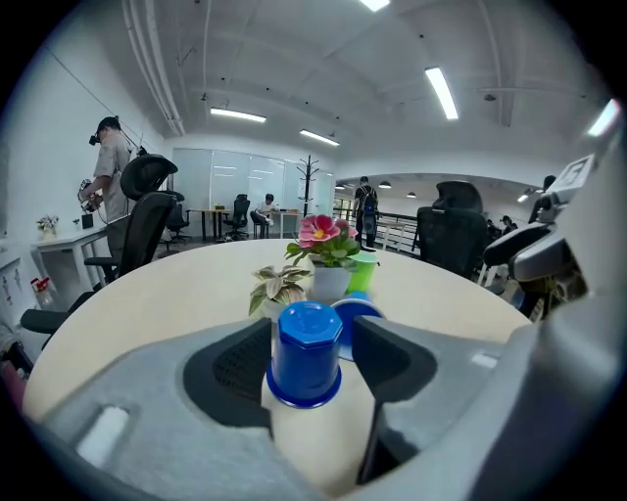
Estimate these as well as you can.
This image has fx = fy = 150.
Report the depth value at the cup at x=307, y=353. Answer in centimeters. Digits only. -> 8.3
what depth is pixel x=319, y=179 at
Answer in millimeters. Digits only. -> 5293
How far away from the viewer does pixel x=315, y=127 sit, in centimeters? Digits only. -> 397.7
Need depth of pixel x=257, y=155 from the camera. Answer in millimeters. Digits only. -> 3823
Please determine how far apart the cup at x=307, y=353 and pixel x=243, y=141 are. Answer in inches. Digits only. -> 197.1
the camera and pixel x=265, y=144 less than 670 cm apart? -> Yes.
